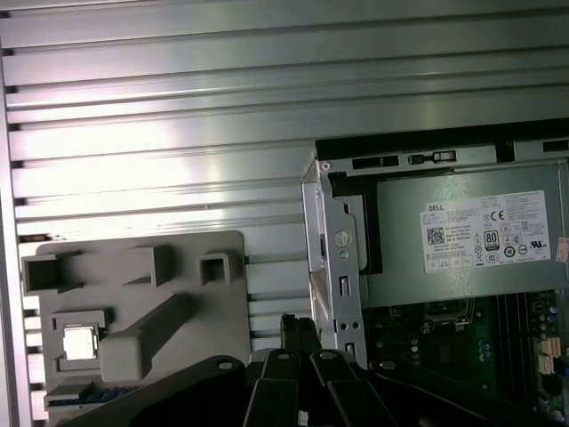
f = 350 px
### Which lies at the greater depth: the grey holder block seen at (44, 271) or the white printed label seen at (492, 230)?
the grey holder block

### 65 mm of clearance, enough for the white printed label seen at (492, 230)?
yep

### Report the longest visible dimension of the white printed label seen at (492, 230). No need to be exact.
3 in

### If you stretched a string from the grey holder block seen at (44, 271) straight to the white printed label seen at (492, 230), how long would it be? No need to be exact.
15 in

